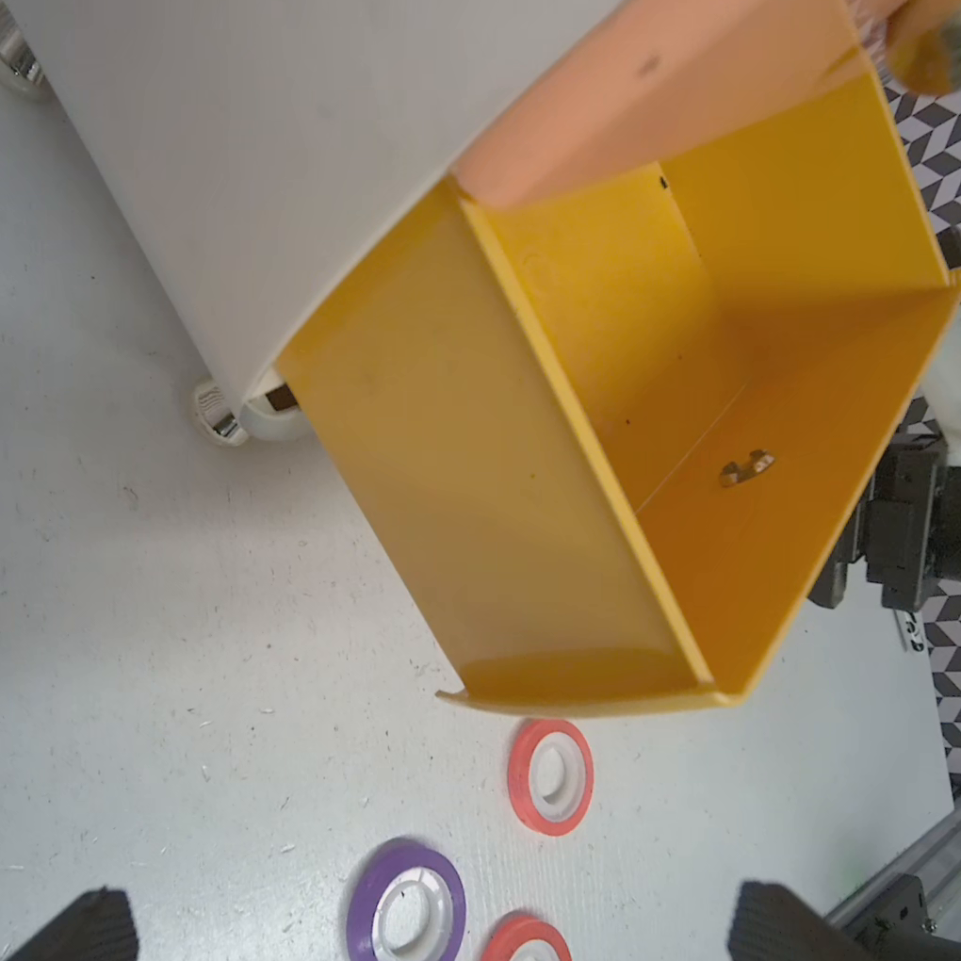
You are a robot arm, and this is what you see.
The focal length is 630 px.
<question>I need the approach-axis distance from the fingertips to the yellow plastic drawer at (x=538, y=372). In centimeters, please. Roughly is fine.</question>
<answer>4 cm.</answer>
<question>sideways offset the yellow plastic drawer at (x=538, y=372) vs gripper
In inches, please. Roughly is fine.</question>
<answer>Right by 1 in.</answer>
